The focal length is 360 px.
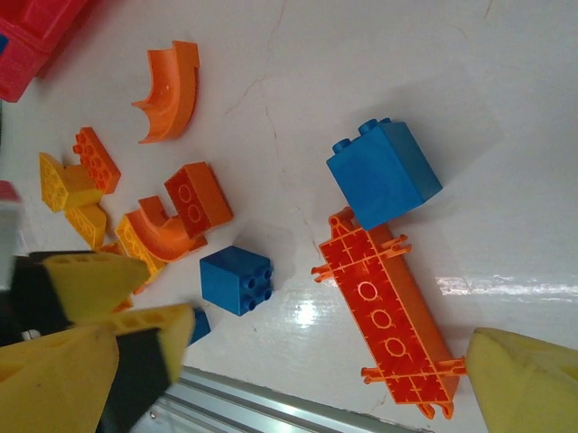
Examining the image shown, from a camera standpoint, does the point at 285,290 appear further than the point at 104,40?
No

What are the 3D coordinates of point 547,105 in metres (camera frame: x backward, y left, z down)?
(-0.138, -0.102, -0.044)

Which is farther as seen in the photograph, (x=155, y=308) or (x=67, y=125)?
(x=67, y=125)

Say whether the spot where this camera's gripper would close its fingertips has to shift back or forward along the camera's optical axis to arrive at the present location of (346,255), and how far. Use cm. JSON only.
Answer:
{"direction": "forward", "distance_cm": 9.1}

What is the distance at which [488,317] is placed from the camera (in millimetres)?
172

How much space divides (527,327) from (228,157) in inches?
7.84

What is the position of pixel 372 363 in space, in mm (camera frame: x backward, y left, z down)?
(-220, -53, 91)

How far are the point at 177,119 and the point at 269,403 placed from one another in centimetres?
23.7

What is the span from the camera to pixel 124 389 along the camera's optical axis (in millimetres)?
161

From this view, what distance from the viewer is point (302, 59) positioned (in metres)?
0.196

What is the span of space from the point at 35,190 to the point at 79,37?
0.863 feet

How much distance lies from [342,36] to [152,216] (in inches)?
8.26

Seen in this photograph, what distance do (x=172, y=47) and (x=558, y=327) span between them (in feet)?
0.933

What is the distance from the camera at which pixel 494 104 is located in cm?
14.8

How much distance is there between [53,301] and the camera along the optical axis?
21.7 centimetres

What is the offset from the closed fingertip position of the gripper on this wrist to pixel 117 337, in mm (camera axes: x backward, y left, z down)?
(-62, 76, 20)

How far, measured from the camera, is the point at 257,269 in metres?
0.241

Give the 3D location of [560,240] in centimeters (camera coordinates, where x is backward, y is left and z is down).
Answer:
(-14.7, -11.4, 1.0)

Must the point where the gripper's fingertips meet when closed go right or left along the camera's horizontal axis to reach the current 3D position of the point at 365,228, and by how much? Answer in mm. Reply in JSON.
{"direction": "right", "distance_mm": 35}

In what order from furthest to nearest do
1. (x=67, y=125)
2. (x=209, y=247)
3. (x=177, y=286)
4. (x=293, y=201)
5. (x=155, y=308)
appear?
(x=67, y=125)
(x=177, y=286)
(x=209, y=247)
(x=293, y=201)
(x=155, y=308)

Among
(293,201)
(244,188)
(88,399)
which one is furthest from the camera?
(244,188)

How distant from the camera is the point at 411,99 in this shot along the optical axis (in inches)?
6.61

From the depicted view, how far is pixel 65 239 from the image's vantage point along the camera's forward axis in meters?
0.470

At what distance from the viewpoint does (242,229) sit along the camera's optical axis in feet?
0.852

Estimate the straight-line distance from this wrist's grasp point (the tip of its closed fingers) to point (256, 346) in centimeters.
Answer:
20.5

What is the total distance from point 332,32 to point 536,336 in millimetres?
177

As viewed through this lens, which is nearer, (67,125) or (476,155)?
(476,155)
